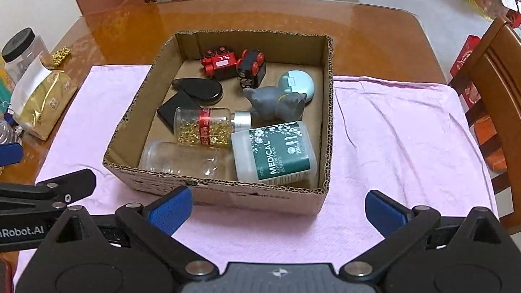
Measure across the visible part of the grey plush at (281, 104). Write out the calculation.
True span: about 6.7 cm
Edge pixels: (250, 102), (304, 106)
Span in the image = sqrt((304 - 250)^2 + (106 - 102)^2) = 54 px
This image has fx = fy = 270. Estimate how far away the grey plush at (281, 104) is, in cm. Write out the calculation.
Depth = focal length * true span / span in the image = 270 * 6.7 / 54 = 33.5 cm
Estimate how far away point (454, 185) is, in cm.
31.3
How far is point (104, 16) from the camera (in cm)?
59.0
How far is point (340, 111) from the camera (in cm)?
39.0
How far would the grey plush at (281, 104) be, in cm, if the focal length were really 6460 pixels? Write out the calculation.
Depth = focal length * true span / span in the image = 6460 * 6.7 / 54 = 801.5 cm
